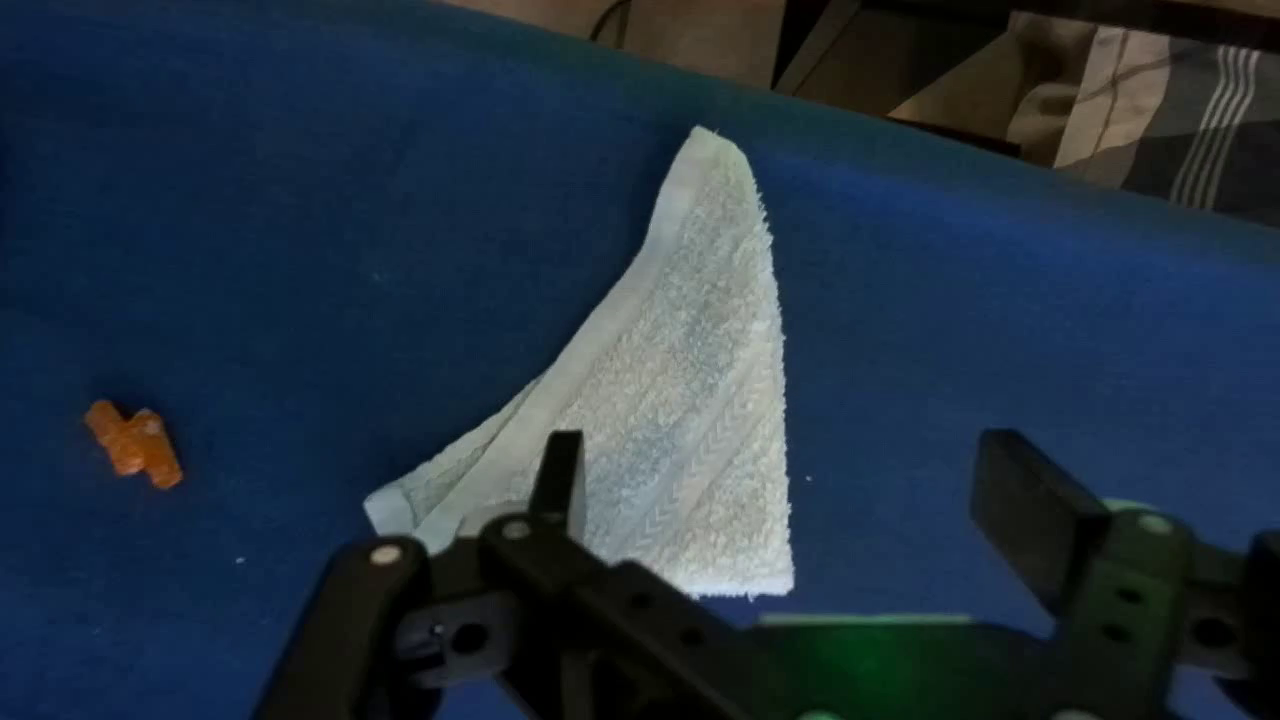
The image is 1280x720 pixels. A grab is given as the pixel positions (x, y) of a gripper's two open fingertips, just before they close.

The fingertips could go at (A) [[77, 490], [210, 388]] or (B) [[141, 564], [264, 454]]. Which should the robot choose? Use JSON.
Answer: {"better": "A", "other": "misses"}

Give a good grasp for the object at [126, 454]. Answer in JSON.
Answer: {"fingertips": [[97, 471], [189, 407]]}

